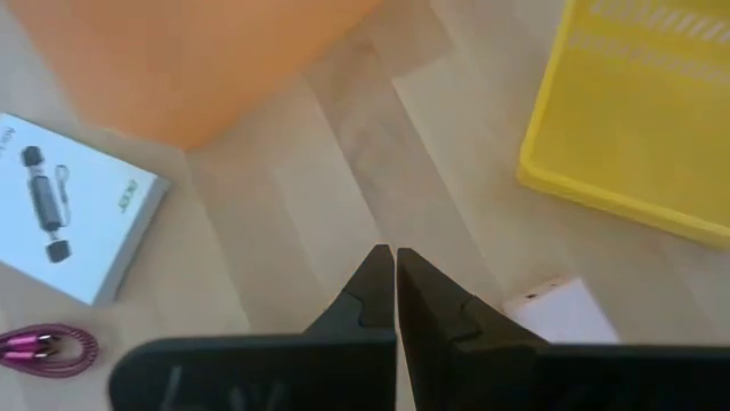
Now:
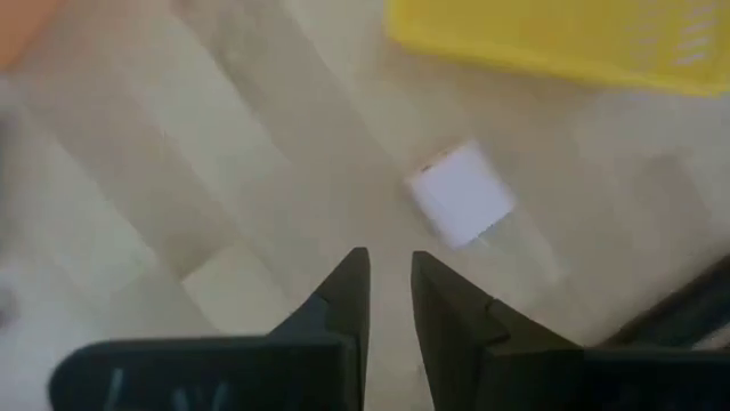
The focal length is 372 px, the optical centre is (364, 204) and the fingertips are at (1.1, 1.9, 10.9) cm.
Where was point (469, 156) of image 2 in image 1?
[577, 289]
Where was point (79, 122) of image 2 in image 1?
[227, 198]
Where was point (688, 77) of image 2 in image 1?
out of view
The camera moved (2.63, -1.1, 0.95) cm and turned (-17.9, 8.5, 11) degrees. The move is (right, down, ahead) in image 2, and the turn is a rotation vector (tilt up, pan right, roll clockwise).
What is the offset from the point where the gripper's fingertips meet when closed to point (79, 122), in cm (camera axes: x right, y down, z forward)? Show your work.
In image 1: (227, 198)
Lens distortion: too large to triangulate
Depth by eye ~ 19.5 cm
Right of the camera ~ -15.1 cm
Down from the camera ~ -4.3 cm
Offset = (right, down, depth) - fingertips = (-15.1, -4.3, 19.5) - (1.1, 1.9, 10.9) = (-16.2, -6.2, 8.6) cm
Between the fingers? no
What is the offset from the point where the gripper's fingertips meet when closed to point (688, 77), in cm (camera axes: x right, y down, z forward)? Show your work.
In image 1: out of view, so can't triangulate
Depth by eye ~ 17.3 cm
Right of the camera ~ 15.3 cm
Down from the camera ~ -6.0 cm
Offset = (right, down, depth) - fingertips = (15.3, -6.0, 17.3) - (1.1, 1.9, 10.9) = (14.2, -7.9, 6.4) cm
Between the fingers? no
